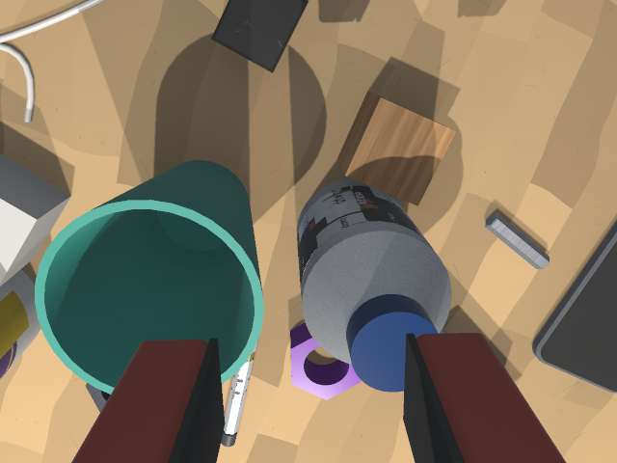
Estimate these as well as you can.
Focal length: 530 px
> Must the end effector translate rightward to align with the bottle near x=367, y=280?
Yes.
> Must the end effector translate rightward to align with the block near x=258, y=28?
No.
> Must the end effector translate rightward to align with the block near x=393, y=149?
Yes.
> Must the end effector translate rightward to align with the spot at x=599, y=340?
Yes.
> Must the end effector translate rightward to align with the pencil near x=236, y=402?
No.
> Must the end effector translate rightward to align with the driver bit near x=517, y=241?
Yes.
